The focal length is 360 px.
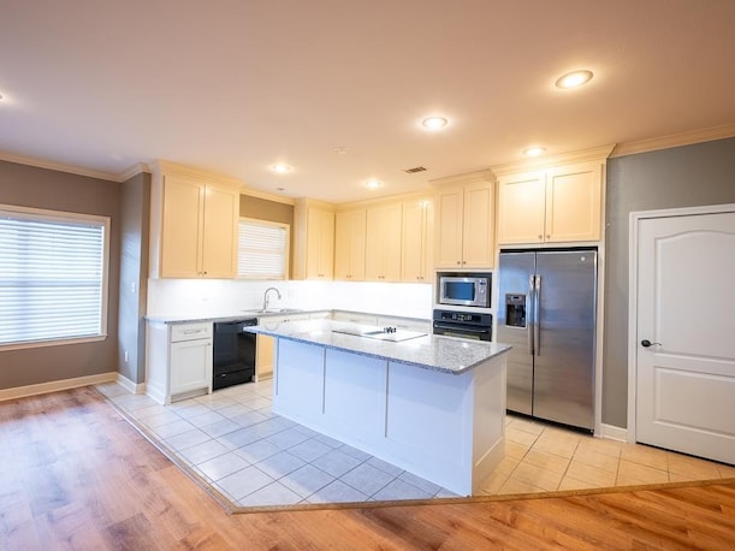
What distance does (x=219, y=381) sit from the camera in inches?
173

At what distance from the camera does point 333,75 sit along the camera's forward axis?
7.26 ft

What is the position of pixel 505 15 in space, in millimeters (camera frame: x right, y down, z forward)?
(643, -1210, 1683)

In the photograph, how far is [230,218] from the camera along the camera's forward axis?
4656 mm

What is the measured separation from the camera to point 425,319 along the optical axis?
184 inches

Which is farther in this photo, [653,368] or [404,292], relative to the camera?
[404,292]

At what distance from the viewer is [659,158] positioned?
3110mm

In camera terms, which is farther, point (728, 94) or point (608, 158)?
point (608, 158)

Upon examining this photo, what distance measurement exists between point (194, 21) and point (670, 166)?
12.0 feet

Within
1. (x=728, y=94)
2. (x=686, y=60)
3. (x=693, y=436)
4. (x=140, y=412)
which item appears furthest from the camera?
(x=140, y=412)

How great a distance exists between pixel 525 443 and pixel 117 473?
10.5 feet

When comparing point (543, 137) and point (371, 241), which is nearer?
point (543, 137)

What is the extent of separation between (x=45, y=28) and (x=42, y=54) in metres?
0.30

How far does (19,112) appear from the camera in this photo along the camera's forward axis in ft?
9.14

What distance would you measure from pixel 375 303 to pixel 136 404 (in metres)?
3.42

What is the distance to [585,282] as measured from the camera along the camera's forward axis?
3.34m

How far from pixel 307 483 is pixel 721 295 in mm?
3470

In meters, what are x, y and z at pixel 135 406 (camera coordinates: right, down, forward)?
(-2.46, 1.38, 3.82)

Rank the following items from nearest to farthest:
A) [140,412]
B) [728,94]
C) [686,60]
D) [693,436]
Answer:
[686,60] → [728,94] → [693,436] → [140,412]

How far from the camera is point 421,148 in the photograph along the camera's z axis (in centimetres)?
342

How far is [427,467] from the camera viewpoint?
8.38 feet

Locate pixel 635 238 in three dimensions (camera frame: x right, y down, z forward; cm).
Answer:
(237, -32, 320)

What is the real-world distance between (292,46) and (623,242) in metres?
3.16
